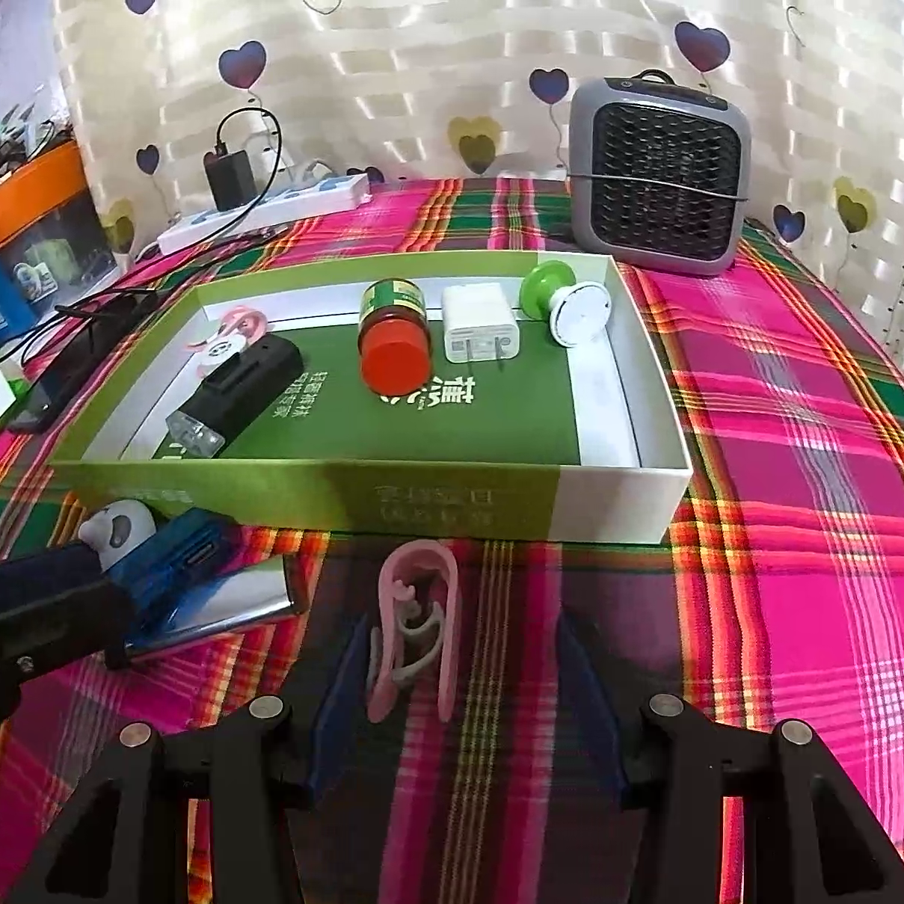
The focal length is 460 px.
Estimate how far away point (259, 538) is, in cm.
15.1
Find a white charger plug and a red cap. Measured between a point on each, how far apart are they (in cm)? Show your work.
White charger plug: at (480, 322), depth ≈ 18.6 cm
Red cap: at (394, 337), depth ≈ 16.7 cm
Difference in the image plane ≈ 3.6 cm
Depth difference = 18.6 - 16.7 = 1.9 cm
Total distance = √(difference in the image plane² + depth difference²) = √(3.6² + 1.9²) = 4.1 cm
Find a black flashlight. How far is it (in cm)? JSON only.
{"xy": [237, 397], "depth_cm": 17.4}
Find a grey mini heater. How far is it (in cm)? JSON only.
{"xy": [663, 188], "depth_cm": 21.0}
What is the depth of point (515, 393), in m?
0.18
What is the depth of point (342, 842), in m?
0.09
